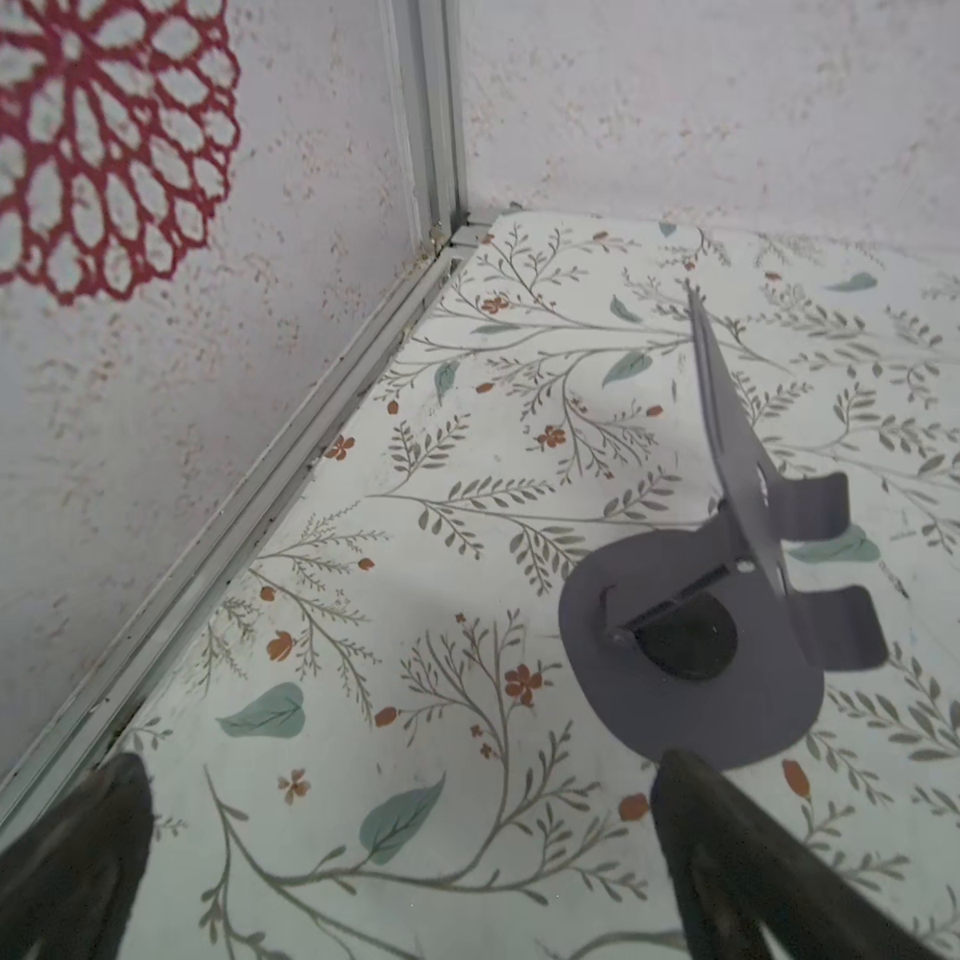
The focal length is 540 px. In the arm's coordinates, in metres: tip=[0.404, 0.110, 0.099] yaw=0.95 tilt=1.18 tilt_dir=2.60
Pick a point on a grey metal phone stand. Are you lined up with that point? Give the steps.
Grey metal phone stand: pixel (704, 651)
Going straight down, the gripper lands at: (461, 861)
Gap right in the picture ≈ 0.090 m
Gap up in the picture ≈ 0.055 m
Picture right, in the arm's axes = (cos(yaw), sin(yaw)) = (cos(0.95), sin(0.95)) = (0.582, 0.813)
Picture up, in the arm's axes = (-sin(yaw), cos(yaw)) = (-0.813, 0.582)
Move = gap right × picture right + gap up × picture up = 0.090 × (0.582, 0.813) + 0.055 × (-0.813, 0.582) = (0.008, 0.105) m
Goal = tip + move = (0.404, 0.110) + (0.008, 0.105) = (0.412, 0.215) m
Distance to move = √(0.008² + 0.105²) = 0.105 m
Lined up (within 0.02 m)? 0.105 ≥ 0.02, so no
